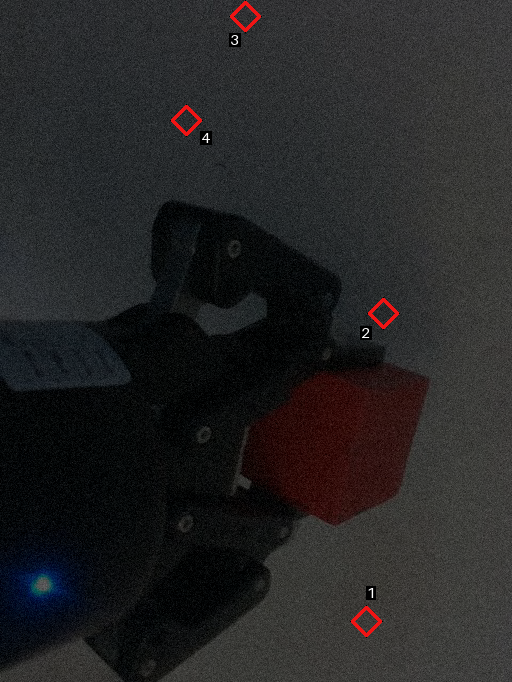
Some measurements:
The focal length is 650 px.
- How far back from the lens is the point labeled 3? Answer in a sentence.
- The distance between the lens and the point labeled 3 is 408 millimetres.
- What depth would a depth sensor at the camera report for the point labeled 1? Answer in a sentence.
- The z-distance from the camera to the point labeled 1 is 374 millimetres.
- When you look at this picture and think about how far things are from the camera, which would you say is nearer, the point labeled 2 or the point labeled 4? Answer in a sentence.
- In the depth comparison of the point labeled 2 and the point labeled 4, the closer one is the point labeled 2.
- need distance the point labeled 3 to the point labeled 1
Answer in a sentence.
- distance from the point labeled 3 to the point labeled 1 is roughly 371 millimetres
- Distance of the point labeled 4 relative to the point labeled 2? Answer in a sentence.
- The point labeled 4 lies at a distance from the point labeled 2 of about 193 millimetres.
